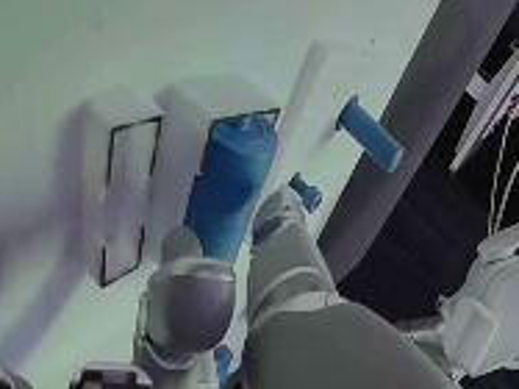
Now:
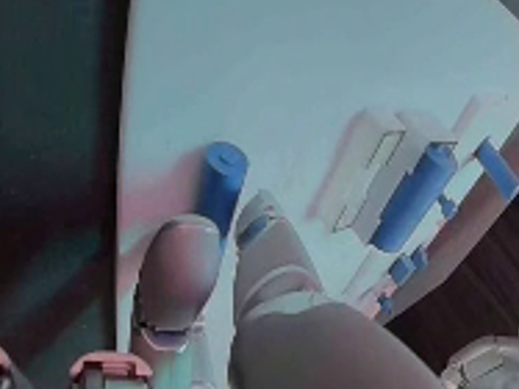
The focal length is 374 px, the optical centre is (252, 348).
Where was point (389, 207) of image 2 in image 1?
[186, 226]
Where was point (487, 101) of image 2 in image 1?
[339, 47]
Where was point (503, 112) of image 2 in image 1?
[368, 58]
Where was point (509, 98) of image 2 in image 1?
[378, 42]
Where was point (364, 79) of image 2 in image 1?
[55, 56]
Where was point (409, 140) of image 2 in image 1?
[178, 125]
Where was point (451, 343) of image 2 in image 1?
hidden
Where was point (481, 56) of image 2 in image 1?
out of view
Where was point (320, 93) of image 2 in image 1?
out of view
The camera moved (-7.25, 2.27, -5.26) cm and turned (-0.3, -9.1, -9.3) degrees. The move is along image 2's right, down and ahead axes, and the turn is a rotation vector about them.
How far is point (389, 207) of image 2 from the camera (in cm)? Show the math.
In image 1: (186, 226)
Lens distortion: too large to triangulate
Depth by eye ~ 19.3 cm
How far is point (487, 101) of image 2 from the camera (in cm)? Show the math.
In image 1: (339, 47)
Lens distortion: too large to triangulate
Depth by eye ~ 20.8 cm
